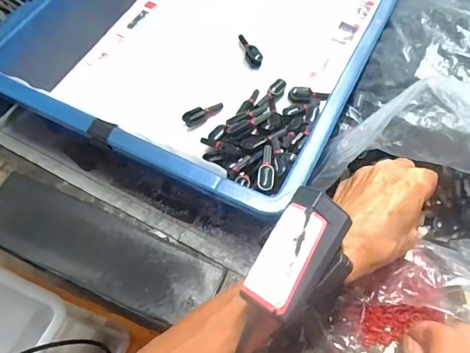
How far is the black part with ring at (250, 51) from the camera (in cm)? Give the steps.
Endpoints: (239, 34), (259, 68)
True size ≈ 4.1 cm
Size in the image = √((259 − 239)² + (68 − 34)²) = 39 px
Focal length ≈ 380 px
Depth = focal length × true size / size in the image = 380 × 4.1 / 39 = 39.9 cm
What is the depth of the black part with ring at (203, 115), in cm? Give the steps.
Endpoints: (184, 122), (223, 105)
True size ≈ 4.1 cm
Size in the image = √((223 − 184)² + (122 − 105)²) = 43 px
Depth = focal length × true size / size in the image = 380 × 4.1 / 43 = 36.2 cm
